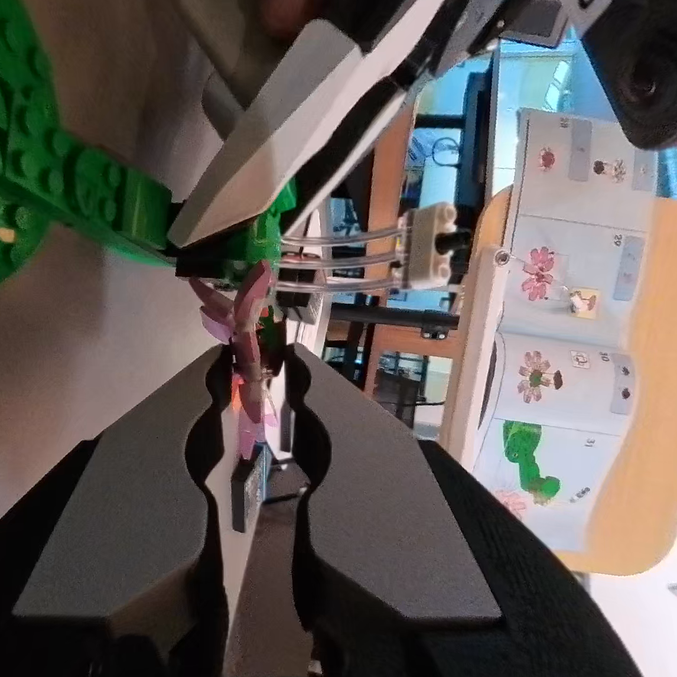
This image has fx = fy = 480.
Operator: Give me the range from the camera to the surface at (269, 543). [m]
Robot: 0.481 m.
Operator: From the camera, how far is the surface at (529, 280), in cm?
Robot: 45.3 cm.
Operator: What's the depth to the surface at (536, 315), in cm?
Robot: 45.4 cm.
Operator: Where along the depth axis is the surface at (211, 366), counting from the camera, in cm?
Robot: 11.6 cm.
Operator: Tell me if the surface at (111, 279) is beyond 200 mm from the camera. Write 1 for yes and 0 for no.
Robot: 0
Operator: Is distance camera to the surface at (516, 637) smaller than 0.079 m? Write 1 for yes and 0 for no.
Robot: 1
